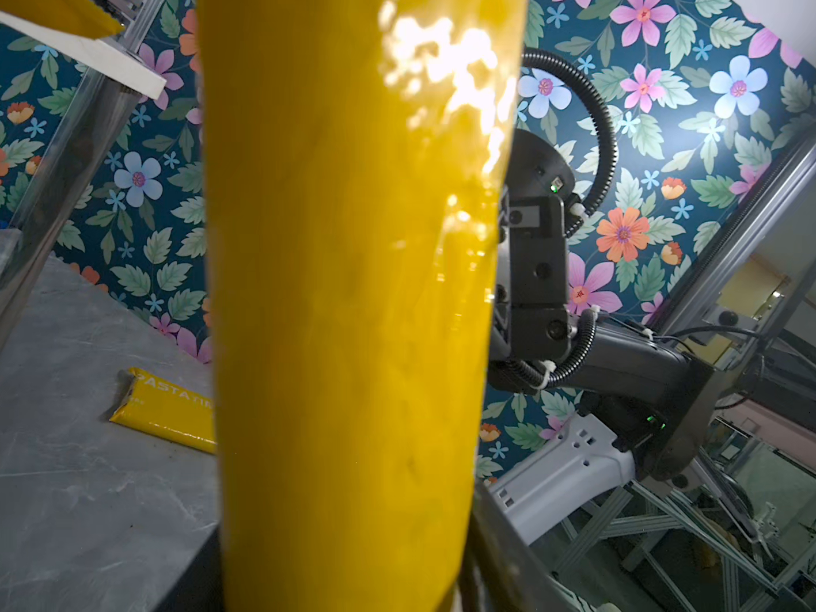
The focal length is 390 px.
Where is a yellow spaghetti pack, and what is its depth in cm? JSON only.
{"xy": [166, 411], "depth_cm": 48.7}
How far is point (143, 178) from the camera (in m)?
0.690
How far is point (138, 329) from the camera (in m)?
0.628
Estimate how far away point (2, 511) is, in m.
0.317
